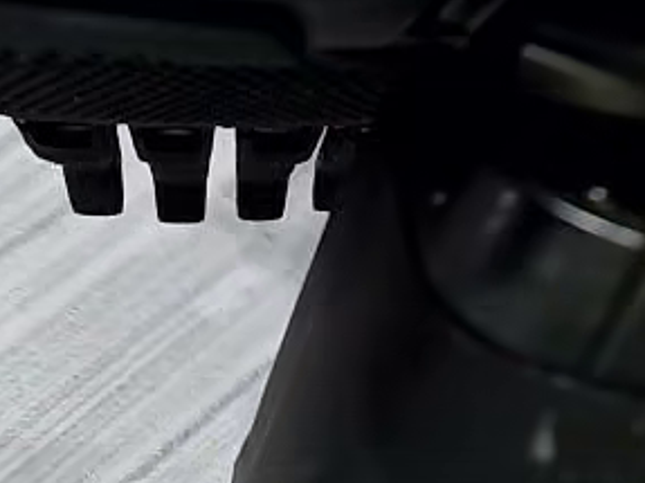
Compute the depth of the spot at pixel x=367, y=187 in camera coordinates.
It's about 5.8cm away.

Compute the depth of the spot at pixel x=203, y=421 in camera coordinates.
It's about 59.6cm away.

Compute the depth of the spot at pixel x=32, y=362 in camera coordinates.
It's about 61.2cm away.

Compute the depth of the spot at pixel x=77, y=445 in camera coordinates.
It's about 57.9cm away.

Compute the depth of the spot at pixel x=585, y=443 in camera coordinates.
It's about 5.3cm away.

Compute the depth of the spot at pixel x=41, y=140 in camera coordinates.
It's about 11.9cm away.

